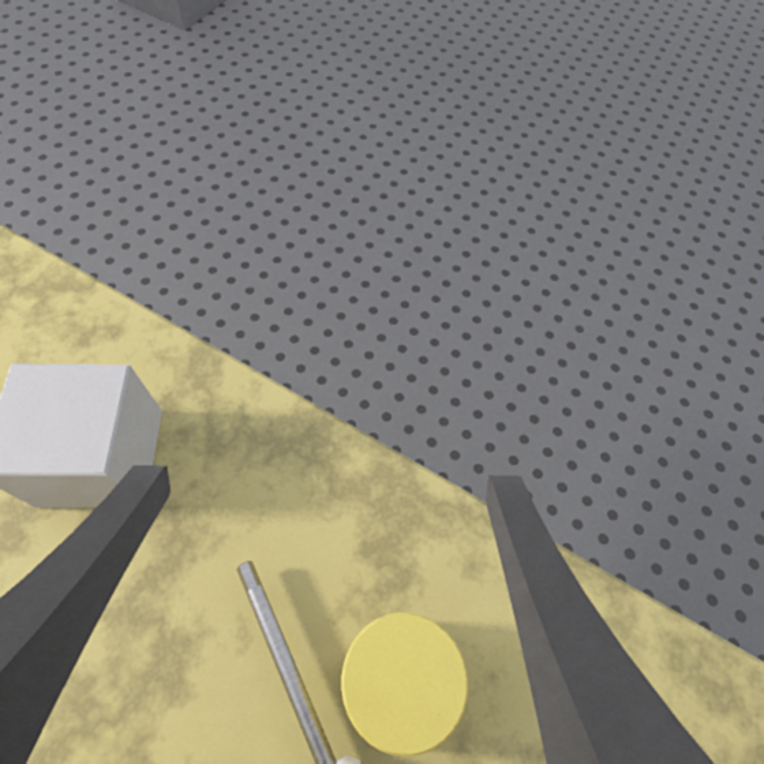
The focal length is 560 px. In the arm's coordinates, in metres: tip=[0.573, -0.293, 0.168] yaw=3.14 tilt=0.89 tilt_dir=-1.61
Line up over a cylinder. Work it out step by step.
Cylinder: pixel (404, 684)
Spot straight below the gripper: (336, 573)
Error right in the image ~ 0.024 m
Error up in the image ~ -0.037 m
Image right, in the arm's axes = (cos(yaw), sin(yaw)) = (cos(3.14), sin(3.14)) = (-1.000, 0.002)
Image up, in the arm's axes = (-sin(yaw), cos(yaw)) = (-0.002, -1.000)
Move = error right * image right + error up * image up = 0.024 * (-1.000, 0.002) + (-0.037) * (-0.002, -1.000) = (-0.024, 0.037) m
Target = tip + move = (0.573, -0.293) + (-0.024, 0.037) = (0.549, -0.256) m
Length of the move = sqrt((-0.024)**2 + 0.037**2) = 0.044 m
Lined up already (within 0.02 m)? 0.044 >= 0.02, so no
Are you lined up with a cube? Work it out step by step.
Cube: pixel (72, 431)
Spot straight below the gripper: (336, 573)
Error right in the image ~ -0.093 m
Error up in the image ~ 0.037 m
Image right, in the arm's axes = (cos(yaw), sin(yaw)) = (cos(3.14), sin(3.14)) = (-1.000, 0.002)
Image up, in the arm's axes = (-sin(yaw), cos(yaw)) = (-0.002, -1.000)
Move = error right * image right + error up * image up = -0.093 * (-1.000, 0.002) + 0.037 * (-0.002, -1.000) = (0.093, -0.037) m
Target = tip + move = (0.573, -0.293) + (0.093, -0.037) = (0.666, -0.330) m
Length of the move = sqrt(0.093**2 + (-0.037)**2) = 0.100 m
Lined up (within 0.02 m)? 0.100 >= 0.02, so no
